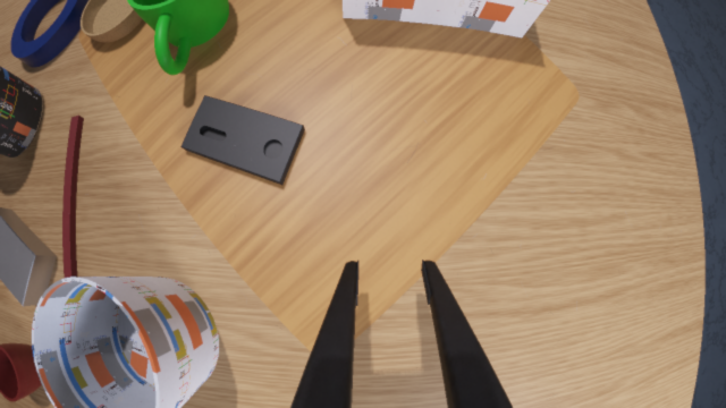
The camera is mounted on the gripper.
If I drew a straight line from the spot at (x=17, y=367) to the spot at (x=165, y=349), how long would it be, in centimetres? Approx. 19.8 centimetres
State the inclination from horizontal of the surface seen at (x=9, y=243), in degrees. Approx. 0°
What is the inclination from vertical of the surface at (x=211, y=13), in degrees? Approx. 6°
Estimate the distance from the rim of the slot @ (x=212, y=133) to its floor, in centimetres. Approx. 0.7 centimetres
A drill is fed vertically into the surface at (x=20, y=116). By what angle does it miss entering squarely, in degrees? Approx. 90°
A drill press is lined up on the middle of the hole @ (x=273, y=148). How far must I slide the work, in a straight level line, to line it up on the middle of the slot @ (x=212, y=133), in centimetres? Approx. 4.6 centimetres
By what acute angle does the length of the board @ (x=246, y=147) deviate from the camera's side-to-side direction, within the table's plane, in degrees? Approx. 19°
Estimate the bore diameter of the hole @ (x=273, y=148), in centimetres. Approx. 1.3 centimetres
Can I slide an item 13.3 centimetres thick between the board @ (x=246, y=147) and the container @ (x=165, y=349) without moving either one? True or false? False
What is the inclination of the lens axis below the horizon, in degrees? Approx. 82°
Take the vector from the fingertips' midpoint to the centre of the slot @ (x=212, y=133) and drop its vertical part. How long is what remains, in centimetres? Approx. 14.2 centimetres
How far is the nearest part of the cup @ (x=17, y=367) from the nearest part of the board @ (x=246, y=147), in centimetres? Approx. 23.5 centimetres
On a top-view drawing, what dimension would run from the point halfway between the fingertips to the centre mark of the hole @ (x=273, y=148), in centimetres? Approx. 10.0 centimetres
